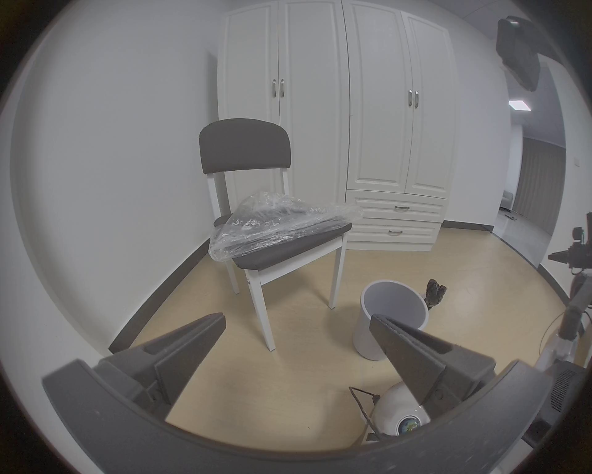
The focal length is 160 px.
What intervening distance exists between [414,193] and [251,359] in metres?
1.272

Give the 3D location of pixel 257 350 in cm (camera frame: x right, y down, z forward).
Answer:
(-14.6, 43.6, 53.0)

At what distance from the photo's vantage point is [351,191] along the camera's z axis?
0.943 meters

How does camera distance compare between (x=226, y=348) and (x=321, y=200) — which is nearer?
(x=226, y=348)

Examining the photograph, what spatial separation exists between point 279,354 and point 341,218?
1.762 ft

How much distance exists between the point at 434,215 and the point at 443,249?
0.422 meters

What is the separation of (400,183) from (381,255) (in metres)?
0.513

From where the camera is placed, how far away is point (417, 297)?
0.443 meters

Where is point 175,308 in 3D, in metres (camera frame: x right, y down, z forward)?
(-0.632, 0.369, 0.673)

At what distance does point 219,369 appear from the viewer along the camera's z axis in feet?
1.469

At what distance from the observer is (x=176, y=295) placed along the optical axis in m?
0.751

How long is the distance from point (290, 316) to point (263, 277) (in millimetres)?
404

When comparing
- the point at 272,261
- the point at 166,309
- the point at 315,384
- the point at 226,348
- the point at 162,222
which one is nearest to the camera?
the point at 272,261

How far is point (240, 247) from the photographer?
32.7 centimetres

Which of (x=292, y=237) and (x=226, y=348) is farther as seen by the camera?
(x=226, y=348)

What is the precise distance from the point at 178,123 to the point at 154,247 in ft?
2.574

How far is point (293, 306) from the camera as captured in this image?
2.384ft

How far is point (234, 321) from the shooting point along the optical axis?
2.108ft

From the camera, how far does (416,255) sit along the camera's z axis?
3.407 feet

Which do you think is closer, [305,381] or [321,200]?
[305,381]

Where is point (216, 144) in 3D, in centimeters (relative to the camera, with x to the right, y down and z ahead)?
(-28.2, -33.2, 48.7)

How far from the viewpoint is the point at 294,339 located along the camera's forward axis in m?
0.577

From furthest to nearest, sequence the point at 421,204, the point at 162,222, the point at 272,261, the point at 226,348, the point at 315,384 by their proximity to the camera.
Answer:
the point at 421,204 → the point at 162,222 → the point at 226,348 → the point at 315,384 → the point at 272,261
